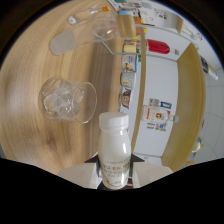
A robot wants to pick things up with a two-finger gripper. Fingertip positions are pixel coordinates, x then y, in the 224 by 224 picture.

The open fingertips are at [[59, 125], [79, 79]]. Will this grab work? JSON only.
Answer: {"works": true}

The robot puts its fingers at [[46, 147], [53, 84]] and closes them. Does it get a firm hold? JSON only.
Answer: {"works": false, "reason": "slips"}

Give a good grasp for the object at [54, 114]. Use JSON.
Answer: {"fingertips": [[65, 127], [73, 74]]}

